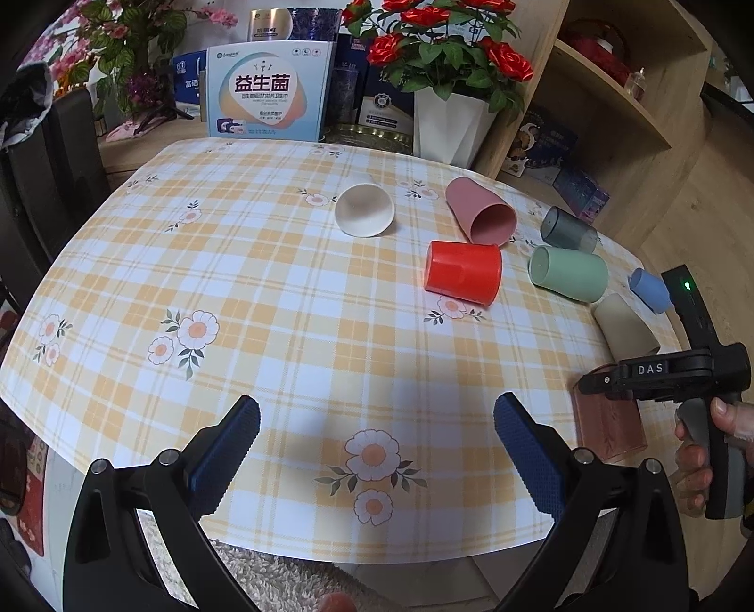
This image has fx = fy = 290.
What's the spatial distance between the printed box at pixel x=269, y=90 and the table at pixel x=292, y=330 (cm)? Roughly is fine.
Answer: 54cm
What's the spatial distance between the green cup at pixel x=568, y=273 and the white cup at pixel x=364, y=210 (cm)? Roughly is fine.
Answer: 27cm
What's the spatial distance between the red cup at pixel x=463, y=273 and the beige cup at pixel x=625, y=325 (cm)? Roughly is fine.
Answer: 25cm
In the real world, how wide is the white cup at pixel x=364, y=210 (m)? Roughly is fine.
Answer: 0.07m
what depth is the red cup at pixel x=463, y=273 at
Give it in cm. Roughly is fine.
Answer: 26cm
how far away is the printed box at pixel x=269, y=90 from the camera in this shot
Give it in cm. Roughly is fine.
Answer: 44cm
